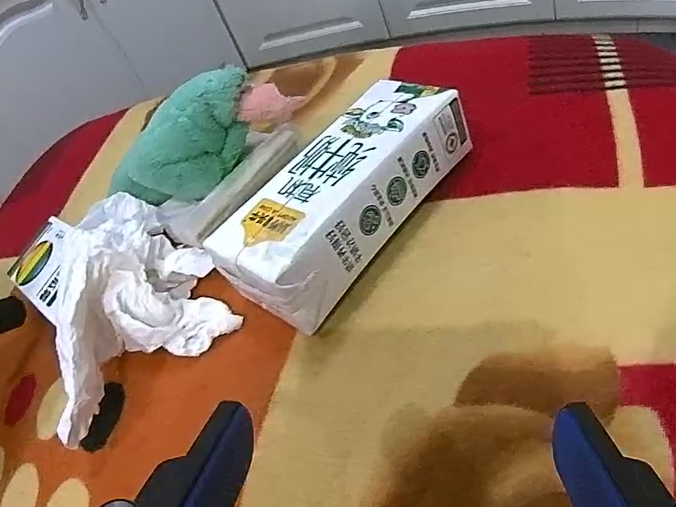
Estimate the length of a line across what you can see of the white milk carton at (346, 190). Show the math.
Actual size ≈ 5.2 cm
Edges: (302, 149), (394, 233)
Size in pixels = √((394 − 302)² + (233 − 149)²) = 125 px
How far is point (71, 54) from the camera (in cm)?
77.2
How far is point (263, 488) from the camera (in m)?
0.16
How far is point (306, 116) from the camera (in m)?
0.29
